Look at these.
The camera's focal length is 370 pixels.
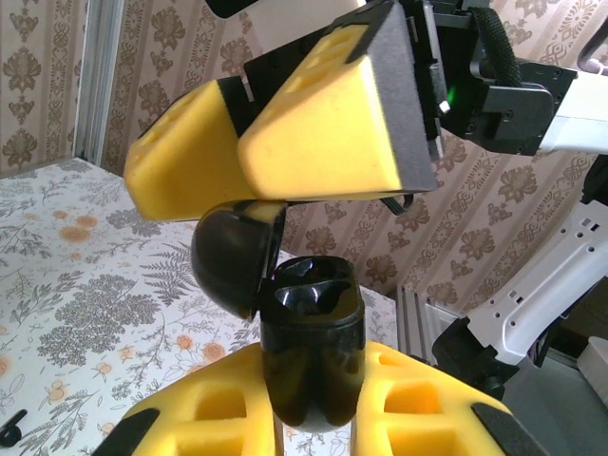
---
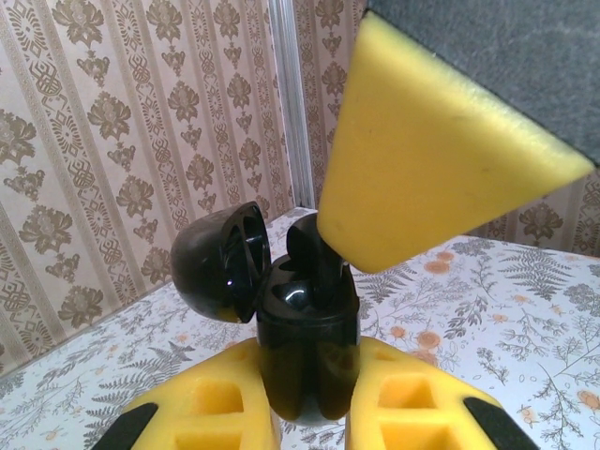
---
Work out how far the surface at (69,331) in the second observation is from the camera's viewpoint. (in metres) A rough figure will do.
0.57 meters
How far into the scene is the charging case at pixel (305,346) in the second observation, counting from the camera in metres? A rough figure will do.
0.06 meters
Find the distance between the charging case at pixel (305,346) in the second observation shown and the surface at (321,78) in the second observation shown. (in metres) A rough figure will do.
0.84 meters
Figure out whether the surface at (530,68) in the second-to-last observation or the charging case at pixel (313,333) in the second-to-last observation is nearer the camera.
The charging case at pixel (313,333) in the second-to-last observation
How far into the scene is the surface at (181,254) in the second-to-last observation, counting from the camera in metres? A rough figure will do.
0.60 meters
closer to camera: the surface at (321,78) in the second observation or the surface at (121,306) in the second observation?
The surface at (121,306) in the second observation
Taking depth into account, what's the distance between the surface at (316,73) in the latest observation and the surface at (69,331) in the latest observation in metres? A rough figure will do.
0.70 meters
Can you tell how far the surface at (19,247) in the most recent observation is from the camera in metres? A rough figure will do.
0.50 meters
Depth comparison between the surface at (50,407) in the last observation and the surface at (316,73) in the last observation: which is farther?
The surface at (316,73) in the last observation
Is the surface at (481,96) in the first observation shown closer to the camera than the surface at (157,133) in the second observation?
Yes
